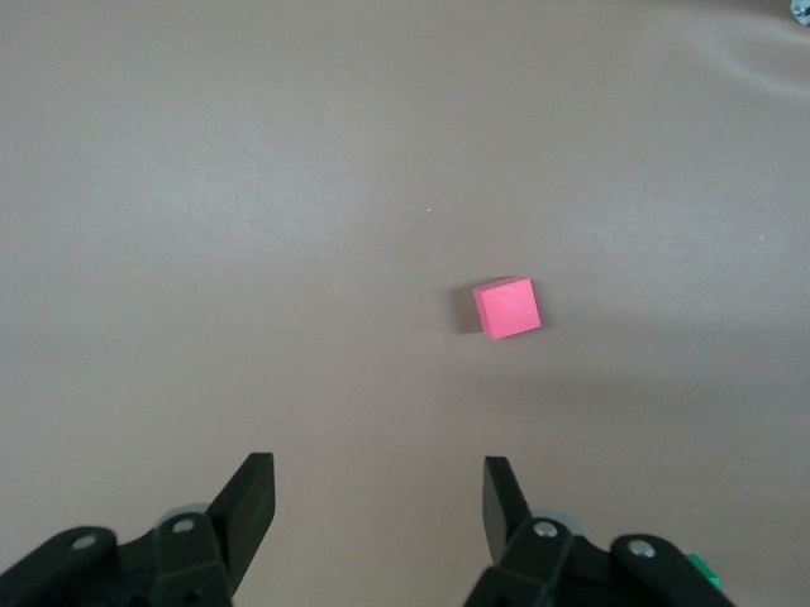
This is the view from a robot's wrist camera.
From the hand camera's perspective, the pink cube is offset from the gripper centerline by 2.9cm up.
The picture puts the pink cube at a depth of 57.5cm.
With the gripper as reference, the pink cube sits to the right.
